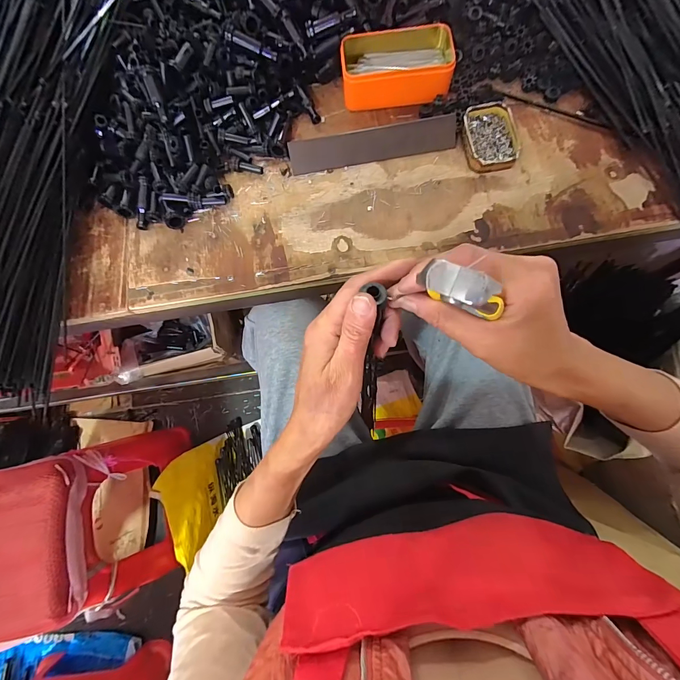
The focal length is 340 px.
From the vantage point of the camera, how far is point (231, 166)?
1.527 feet

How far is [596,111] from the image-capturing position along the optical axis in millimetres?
436

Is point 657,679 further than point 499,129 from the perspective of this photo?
No

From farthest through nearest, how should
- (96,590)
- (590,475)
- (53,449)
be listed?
(53,449)
(590,475)
(96,590)

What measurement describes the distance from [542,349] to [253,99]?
0.460 metres

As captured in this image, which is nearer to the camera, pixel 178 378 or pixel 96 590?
pixel 96 590

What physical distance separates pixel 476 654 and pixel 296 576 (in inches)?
4.94

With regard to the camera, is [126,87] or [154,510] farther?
[154,510]

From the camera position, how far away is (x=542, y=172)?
43.7cm

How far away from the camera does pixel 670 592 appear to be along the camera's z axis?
0.627 ft

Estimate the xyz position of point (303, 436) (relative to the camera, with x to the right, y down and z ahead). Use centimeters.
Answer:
(-2.7, 7.2, 25.7)

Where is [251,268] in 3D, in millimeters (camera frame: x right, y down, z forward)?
(-112, -90, 432)

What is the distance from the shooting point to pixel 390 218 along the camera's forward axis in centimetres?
44.1

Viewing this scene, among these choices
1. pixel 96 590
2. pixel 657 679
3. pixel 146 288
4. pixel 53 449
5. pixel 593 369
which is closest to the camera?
pixel 657 679

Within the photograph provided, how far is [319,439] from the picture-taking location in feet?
0.830

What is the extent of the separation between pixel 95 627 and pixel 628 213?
5.045ft

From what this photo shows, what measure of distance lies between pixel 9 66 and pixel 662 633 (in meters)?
0.748

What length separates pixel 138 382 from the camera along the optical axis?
0.983 m

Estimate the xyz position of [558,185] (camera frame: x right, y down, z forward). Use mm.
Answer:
(274, -194, 431)

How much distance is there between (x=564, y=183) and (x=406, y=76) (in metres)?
0.245

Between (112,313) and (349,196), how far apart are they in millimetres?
336

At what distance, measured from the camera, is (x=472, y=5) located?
46.1cm

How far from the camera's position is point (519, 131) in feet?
1.459
